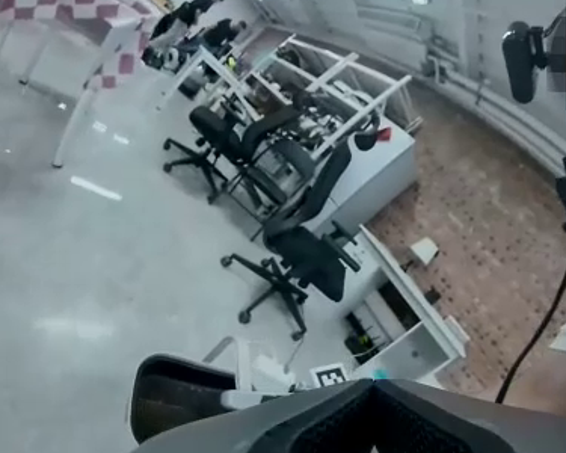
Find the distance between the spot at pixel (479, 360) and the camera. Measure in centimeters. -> 119.1 centimeters from the camera.
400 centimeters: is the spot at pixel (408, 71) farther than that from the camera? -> no
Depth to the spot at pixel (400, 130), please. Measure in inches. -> About 69.5 inches.
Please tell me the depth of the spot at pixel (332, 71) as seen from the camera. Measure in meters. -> 2.569 meters or so.
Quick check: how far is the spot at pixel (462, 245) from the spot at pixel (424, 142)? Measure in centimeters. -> About 129.1 centimeters.
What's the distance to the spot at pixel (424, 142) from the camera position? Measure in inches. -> The spot at pixel (424, 142) sits about 87.5 inches away.
